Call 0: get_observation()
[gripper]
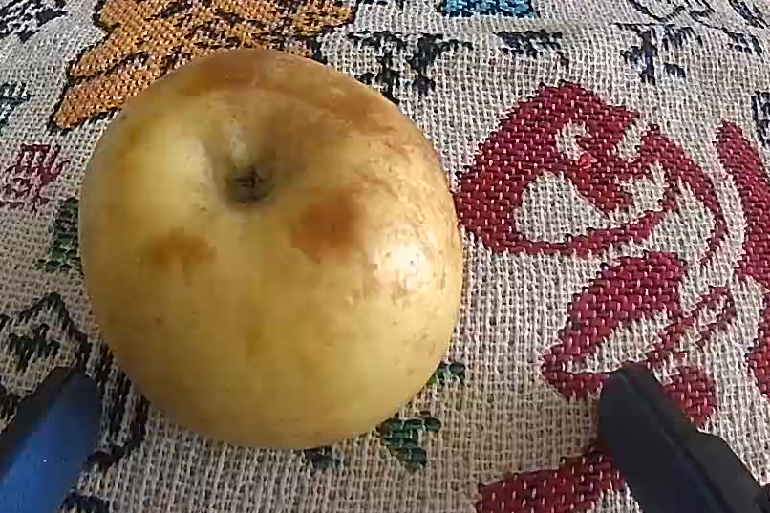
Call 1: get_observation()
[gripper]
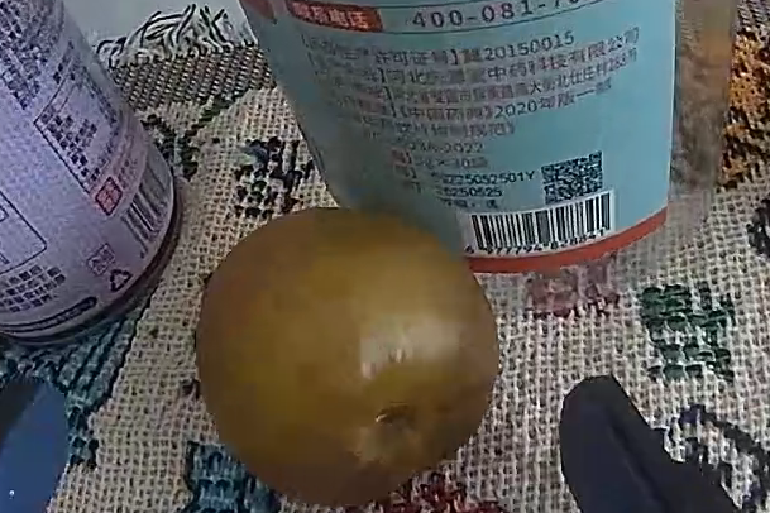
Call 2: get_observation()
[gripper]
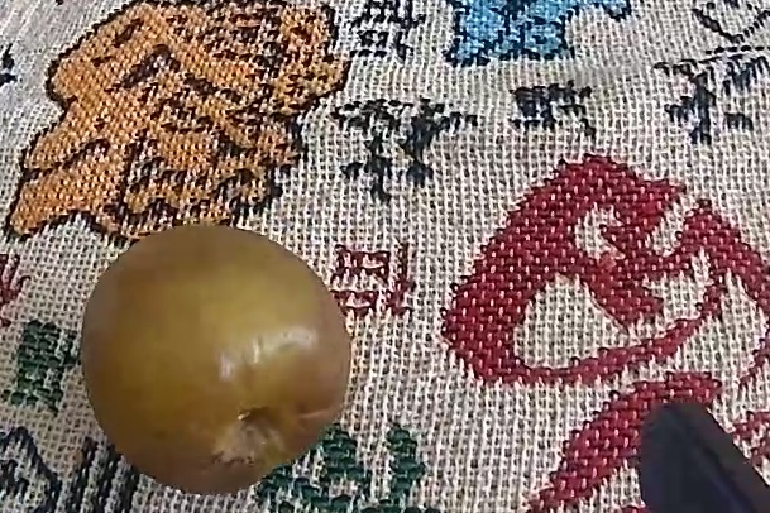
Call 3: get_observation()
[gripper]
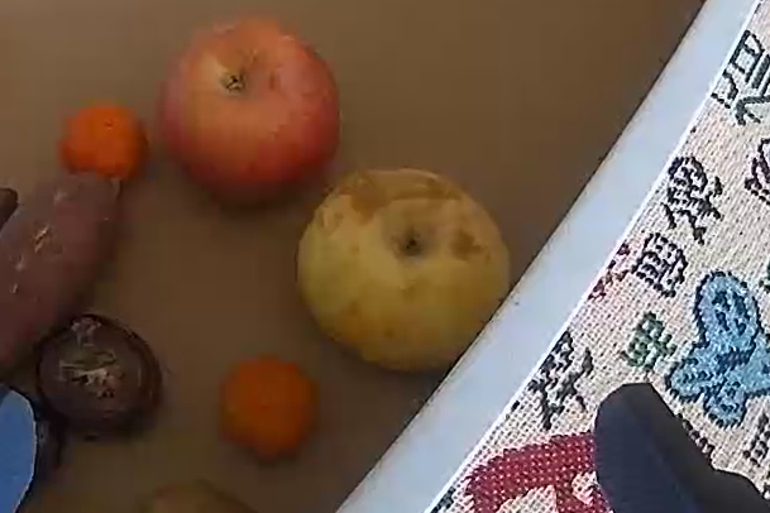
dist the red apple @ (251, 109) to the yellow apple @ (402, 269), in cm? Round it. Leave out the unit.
7

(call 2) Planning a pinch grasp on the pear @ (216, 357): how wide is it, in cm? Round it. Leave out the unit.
5

